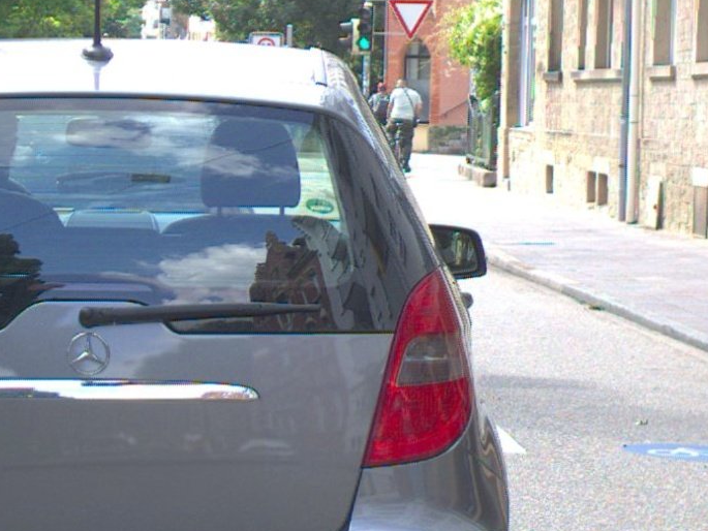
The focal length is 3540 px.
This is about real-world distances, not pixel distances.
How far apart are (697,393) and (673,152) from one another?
2317 cm

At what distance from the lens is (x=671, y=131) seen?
41837 millimetres

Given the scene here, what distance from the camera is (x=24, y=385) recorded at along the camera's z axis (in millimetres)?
7007

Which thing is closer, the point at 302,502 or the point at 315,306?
the point at 302,502

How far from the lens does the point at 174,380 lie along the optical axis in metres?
7.03

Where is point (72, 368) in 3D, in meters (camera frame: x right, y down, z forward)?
(-0.56, 0.20, 7.05)

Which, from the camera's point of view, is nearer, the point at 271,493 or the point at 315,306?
the point at 271,493

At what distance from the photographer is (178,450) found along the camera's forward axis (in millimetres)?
7081

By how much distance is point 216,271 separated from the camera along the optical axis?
751 cm

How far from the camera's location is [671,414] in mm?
17199

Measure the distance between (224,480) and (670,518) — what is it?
6.17 m

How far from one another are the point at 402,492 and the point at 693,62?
3406cm

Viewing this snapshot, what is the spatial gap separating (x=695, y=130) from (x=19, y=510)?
3357 centimetres

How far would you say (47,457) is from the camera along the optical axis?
7013 mm

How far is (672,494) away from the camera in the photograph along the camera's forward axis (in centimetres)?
1375

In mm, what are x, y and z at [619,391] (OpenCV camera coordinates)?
(1372, 644, 18419)

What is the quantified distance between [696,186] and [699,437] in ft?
78.2

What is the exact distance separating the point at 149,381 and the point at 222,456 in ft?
0.71

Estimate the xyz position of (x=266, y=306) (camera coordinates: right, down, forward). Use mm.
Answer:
(-187, 86, 7519)

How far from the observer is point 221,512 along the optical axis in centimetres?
704
